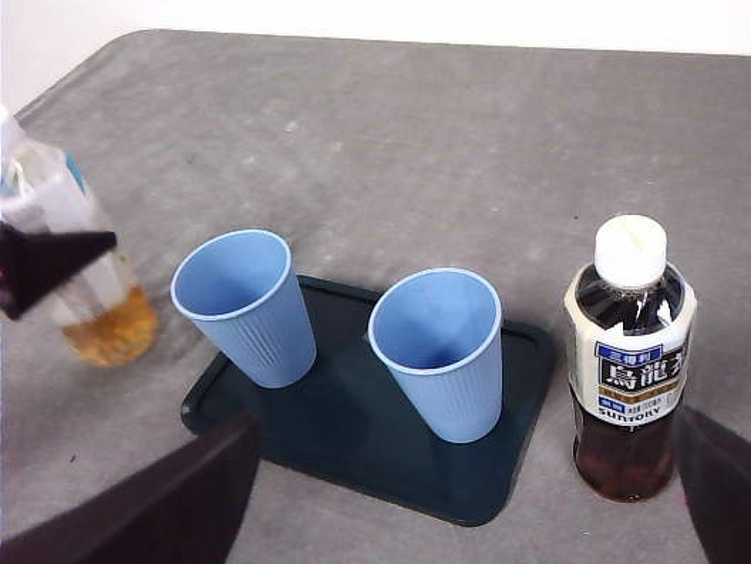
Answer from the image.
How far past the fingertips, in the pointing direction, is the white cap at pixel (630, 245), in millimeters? 159 mm
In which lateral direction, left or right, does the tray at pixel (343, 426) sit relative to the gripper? Left
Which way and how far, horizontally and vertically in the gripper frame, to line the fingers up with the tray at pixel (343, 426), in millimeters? 90 mm to the left / 201 mm down
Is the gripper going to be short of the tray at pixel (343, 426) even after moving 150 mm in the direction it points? Yes
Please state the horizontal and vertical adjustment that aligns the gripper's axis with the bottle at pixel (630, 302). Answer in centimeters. 7.3 cm to the right / 4.4 cm down
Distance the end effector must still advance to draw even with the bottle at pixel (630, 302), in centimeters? 16.1 cm
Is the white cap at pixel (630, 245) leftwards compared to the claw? No
